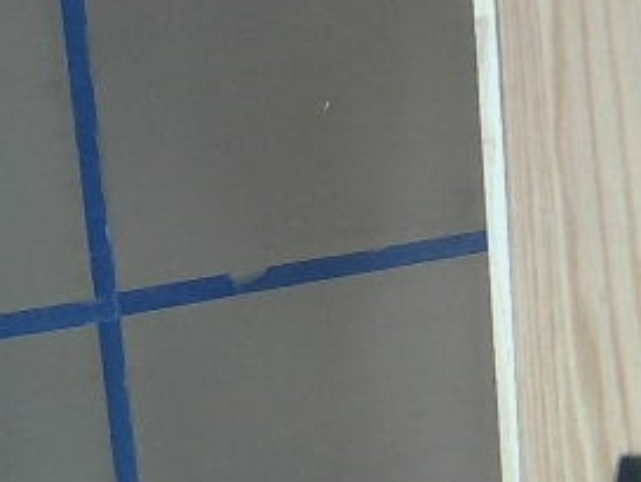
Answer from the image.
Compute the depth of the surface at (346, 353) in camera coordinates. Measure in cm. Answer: From where the picture was taken, the surface at (346, 353) is about 46.2 centimetres away.
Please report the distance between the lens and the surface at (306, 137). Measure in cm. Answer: From where the picture was taken, the surface at (306, 137) is about 44.4 centimetres away.
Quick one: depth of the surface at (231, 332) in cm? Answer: Seen from the camera, the surface at (231, 332) lies at a depth of 43.9 centimetres.
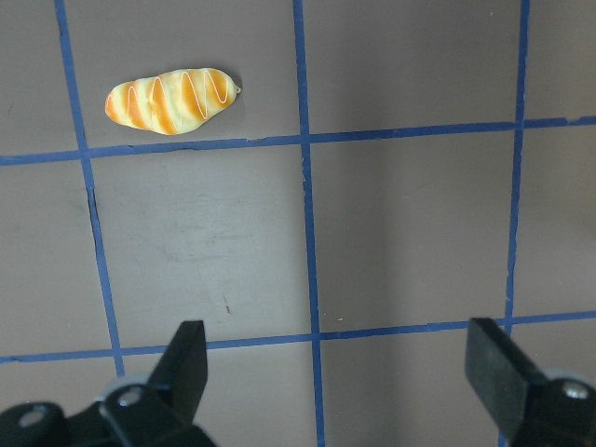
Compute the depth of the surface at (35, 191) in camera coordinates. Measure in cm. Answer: From where the picture was taken, the surface at (35, 191) is about 47.7 centimetres away.
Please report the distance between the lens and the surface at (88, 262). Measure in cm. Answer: From where the picture was taken, the surface at (88, 262) is about 49.9 centimetres away.
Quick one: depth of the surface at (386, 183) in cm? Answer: Seen from the camera, the surface at (386, 183) lies at a depth of 49.4 centimetres.
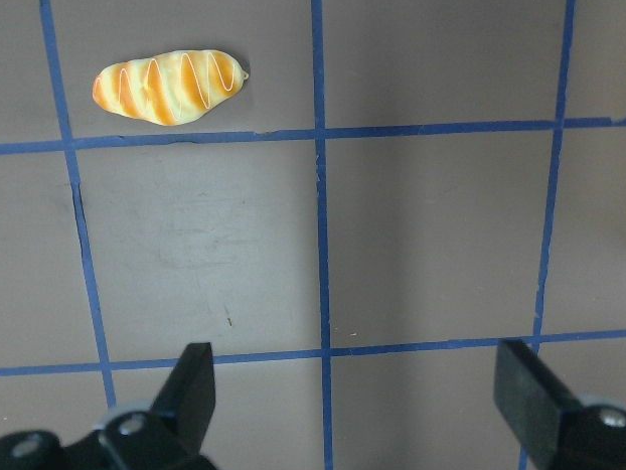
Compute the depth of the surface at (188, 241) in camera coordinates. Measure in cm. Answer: From where the picture was taken, the surface at (188, 241) is about 48.2 centimetres away.
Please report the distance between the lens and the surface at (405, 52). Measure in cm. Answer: From where the picture was taken, the surface at (405, 52) is about 44.3 centimetres away.
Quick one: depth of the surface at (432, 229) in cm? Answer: Seen from the camera, the surface at (432, 229) lies at a depth of 49.1 centimetres.
